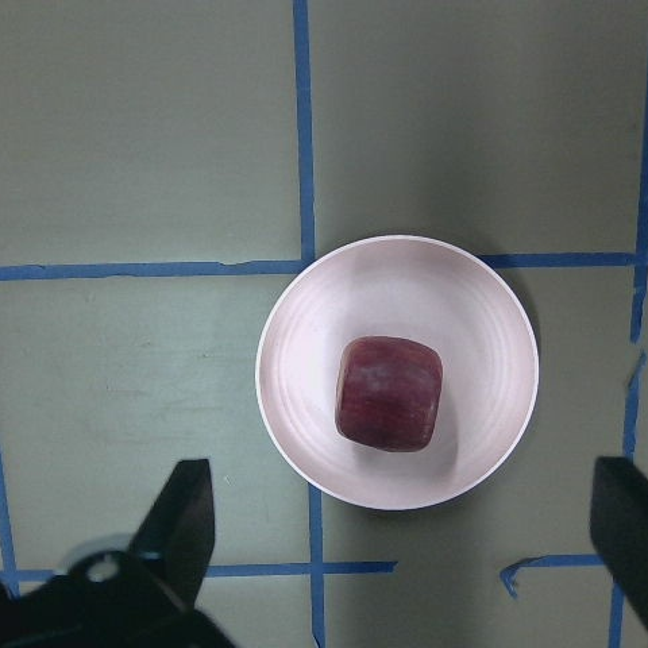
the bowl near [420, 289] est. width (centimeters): 19.4
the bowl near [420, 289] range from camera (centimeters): 44.5
